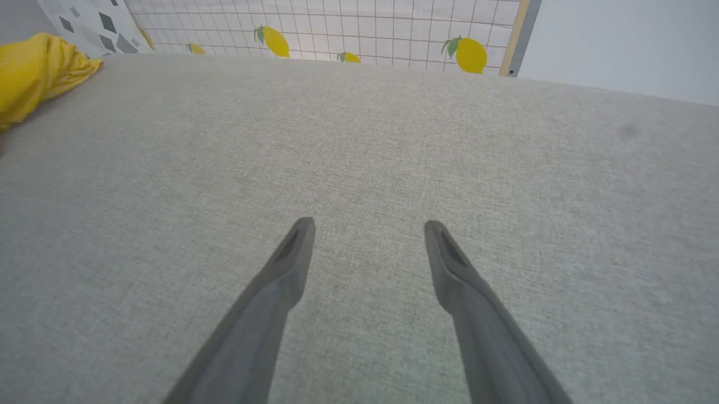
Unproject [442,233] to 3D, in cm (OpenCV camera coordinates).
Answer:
(2.9, 1.2, 9.5)

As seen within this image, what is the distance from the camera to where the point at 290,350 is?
0.384 ft

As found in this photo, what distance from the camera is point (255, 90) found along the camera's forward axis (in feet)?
0.91

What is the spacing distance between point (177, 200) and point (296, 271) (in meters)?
0.14

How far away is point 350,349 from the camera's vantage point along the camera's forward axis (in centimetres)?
11.6

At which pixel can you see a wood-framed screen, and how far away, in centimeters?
(393, 28), 73.5 centimeters

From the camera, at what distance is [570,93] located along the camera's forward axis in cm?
25.7

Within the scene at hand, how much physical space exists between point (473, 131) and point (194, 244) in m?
0.20

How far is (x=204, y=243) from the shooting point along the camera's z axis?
0.500 ft

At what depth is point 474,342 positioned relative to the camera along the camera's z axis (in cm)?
6.5

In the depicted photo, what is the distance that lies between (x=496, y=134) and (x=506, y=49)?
2.117ft

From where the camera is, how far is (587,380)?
0.10 metres

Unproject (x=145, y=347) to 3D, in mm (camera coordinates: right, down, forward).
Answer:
(-97, 67, 121)

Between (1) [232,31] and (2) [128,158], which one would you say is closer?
(2) [128,158]

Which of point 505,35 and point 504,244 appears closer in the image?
point 504,244

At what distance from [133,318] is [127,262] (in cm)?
3.5

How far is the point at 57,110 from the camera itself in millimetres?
278

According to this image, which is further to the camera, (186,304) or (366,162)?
(366,162)
